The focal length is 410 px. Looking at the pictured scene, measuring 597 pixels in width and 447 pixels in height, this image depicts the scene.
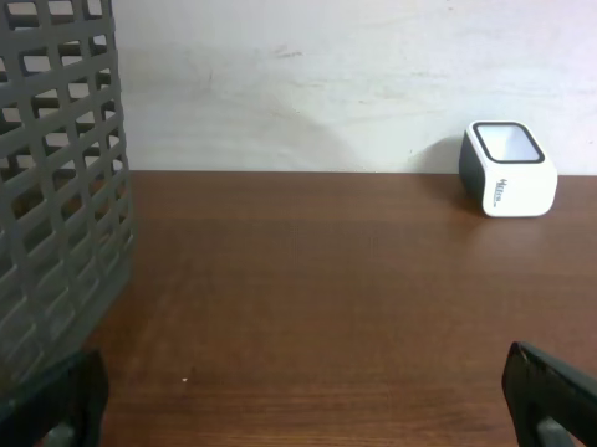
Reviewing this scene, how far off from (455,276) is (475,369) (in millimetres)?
116

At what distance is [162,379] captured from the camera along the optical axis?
29.7cm

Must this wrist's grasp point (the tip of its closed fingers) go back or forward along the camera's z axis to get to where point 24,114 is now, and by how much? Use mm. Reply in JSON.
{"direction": "forward", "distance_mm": 123}

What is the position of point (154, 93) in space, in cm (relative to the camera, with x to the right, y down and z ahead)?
(-20.8, -18.9, 59.0)

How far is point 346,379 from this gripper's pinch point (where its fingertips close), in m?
0.218

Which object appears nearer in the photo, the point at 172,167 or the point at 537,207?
the point at 537,207

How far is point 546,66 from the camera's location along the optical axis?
53.8 cm

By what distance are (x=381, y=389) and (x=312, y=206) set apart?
281 millimetres

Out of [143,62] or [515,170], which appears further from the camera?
[143,62]

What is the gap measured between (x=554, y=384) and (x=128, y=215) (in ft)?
1.176

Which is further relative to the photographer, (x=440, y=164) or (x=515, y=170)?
(x=440, y=164)

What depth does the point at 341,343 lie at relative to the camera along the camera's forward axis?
1.069ft

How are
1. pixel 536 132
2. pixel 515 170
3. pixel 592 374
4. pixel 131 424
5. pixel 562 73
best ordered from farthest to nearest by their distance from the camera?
pixel 536 132 > pixel 562 73 > pixel 515 170 > pixel 592 374 > pixel 131 424

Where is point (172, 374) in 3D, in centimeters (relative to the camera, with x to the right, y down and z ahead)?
(-9.4, 11.2, 30.1)

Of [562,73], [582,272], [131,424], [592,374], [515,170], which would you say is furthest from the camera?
[562,73]

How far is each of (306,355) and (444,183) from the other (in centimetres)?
38.0

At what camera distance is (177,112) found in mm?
601

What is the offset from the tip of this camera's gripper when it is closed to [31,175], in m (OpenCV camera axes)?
(-0.150, -0.060, 0.132)

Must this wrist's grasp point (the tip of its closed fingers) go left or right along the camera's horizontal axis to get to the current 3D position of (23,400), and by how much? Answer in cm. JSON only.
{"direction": "left", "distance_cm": 5.1}

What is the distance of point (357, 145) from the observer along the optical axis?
0.610 m

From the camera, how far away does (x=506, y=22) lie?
0.515 metres

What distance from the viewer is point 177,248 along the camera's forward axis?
0.445m

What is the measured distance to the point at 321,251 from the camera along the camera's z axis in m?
0.440

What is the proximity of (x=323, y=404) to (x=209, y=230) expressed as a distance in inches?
10.34

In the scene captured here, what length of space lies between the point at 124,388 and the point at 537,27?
619mm

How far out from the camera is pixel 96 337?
333 millimetres

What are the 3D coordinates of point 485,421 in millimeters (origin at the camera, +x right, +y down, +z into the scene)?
(125, 132, 263)
